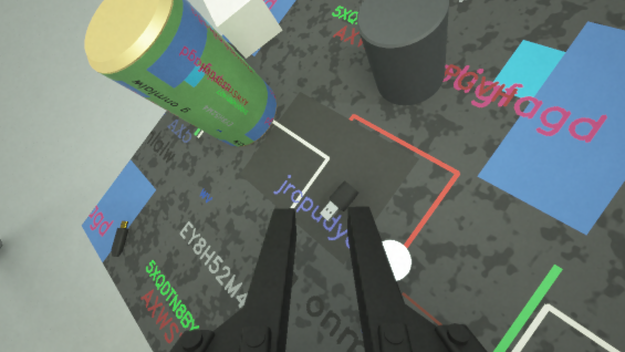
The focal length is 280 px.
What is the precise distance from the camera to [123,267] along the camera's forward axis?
27.6 cm

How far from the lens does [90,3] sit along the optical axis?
2.030 m

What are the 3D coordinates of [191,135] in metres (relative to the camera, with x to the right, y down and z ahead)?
(-0.121, -0.041, 0.289)

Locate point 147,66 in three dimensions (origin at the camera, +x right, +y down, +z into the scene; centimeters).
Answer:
(-8.9, -5.9, 15.5)

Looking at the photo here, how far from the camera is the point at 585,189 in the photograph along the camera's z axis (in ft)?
0.514

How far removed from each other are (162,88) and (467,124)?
0.643ft

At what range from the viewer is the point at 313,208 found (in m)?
0.217

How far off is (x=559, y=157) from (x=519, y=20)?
0.103m

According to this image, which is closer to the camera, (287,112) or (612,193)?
(612,193)

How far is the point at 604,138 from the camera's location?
159mm

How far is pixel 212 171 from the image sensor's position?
0.871 feet

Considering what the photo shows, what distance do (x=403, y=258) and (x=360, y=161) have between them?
74 mm

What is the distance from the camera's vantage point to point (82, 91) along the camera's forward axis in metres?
1.741

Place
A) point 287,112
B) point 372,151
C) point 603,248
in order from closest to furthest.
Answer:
1. point 603,248
2. point 372,151
3. point 287,112

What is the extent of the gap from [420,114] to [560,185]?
0.092 metres

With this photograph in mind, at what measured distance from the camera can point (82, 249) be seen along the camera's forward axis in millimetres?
1352

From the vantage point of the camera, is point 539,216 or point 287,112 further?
point 287,112
